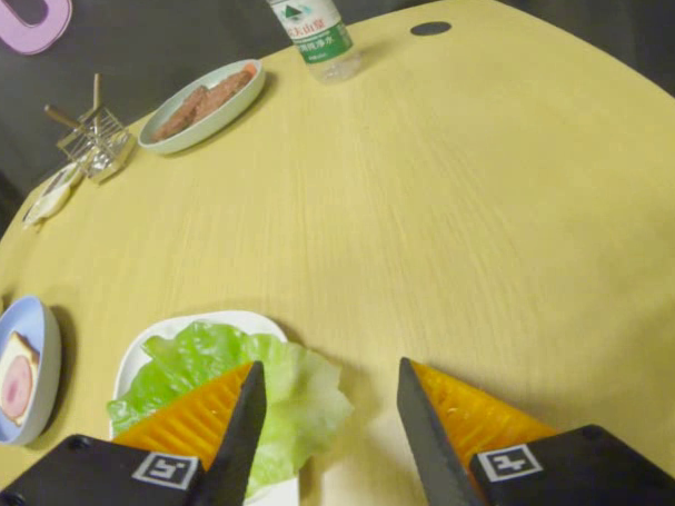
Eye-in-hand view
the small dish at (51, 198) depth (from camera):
53.7 centimetres
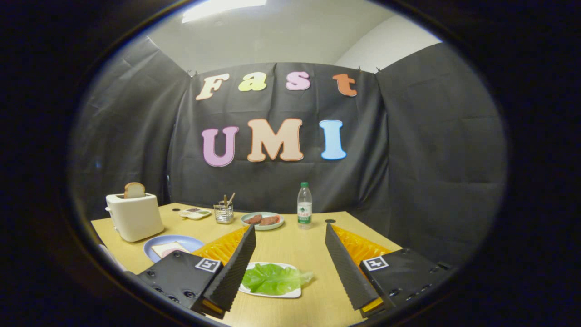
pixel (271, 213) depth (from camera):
76.5 centimetres
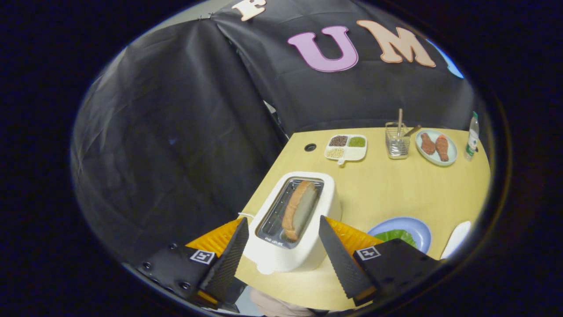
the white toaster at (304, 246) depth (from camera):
17.2 centimetres
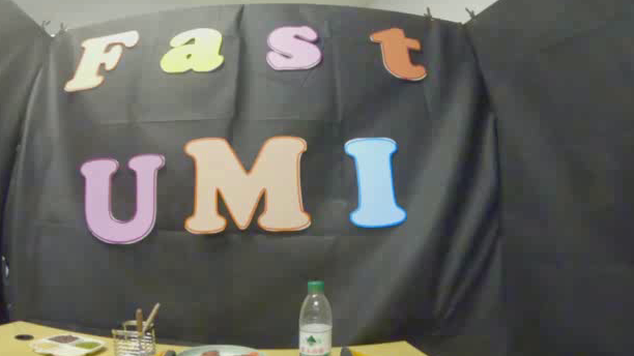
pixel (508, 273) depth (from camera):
93.9 centimetres
